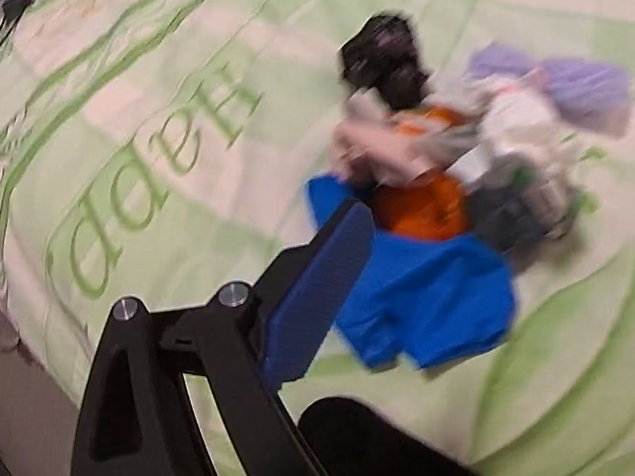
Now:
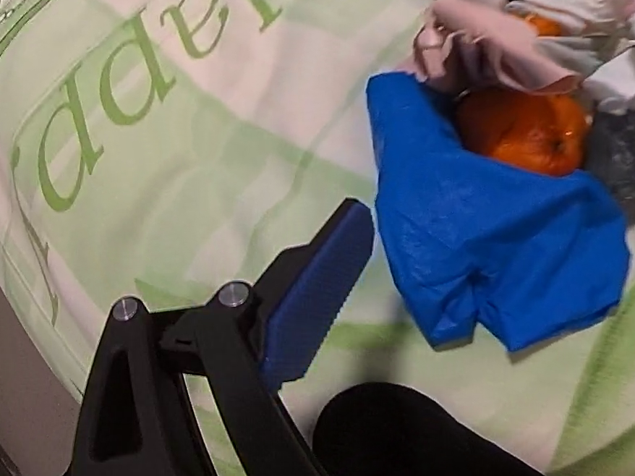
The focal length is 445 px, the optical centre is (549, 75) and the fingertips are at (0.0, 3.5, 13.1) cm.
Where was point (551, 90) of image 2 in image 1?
[418, 182]
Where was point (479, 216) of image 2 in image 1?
[385, 274]
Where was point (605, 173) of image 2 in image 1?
[484, 234]
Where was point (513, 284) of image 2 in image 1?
[417, 321]
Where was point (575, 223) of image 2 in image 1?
[459, 273]
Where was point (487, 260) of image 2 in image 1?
[394, 305]
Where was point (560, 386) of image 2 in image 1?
[465, 397]
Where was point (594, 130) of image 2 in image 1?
[469, 203]
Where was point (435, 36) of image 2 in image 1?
[342, 149]
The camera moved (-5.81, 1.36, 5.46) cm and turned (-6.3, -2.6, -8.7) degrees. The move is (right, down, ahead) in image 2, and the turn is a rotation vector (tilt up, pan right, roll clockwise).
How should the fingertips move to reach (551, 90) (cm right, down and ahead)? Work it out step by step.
In image 1: (418, 182)
Lens distortion: small
Corrected for the turn = (418, 182) rotated by (6.3, 2.6, 8.7) degrees = (431, 112)
Parallax in x = 431 − 551 = -120 px
Pixels from centre = 431 − 549 = -118 px
Depth = (focal length × move right − pixels from centre × move ahead) / parallax = (445 × (-5.81) − (-118) × 5.46) / (-120) = (-2585.45 − (-644.28)) / (-120) = -1941.17 / (-120) = 16.2 cm
Right of the camera = (x − centre x) × depth / focal length = (551 − 549) × 16.2 / 445 = 0.1 cm
Down from the camera = (y − centre y) × depth / focal length = (90 − 75) × 16.2 / 445 = 0.5 cm
From the fingertips = (right, down, depth) − fingertips = (0.1, 0.5, 16.2) − (0.0, 3.5, 13.1) = (0.1, -3.0, 3.1) cm
Would the fingertips close on that exact spot? no
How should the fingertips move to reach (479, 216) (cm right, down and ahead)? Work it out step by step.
In image 1: (385, 274)
Lens distortion: too large to triangulate
Estimated depth ≈ 14.3 cm
Right of the camera ≈ -2.3 cm
Down from the camera ≈ 4.7 cm
From the fingertips = (right, down, depth) − fingertips = (-2.3, 4.7, 14.3) − (0.0, 3.5, 13.1) = (-2.3, 1.2, 1.2) cm
Would the fingertips close on that exact spot? maybe
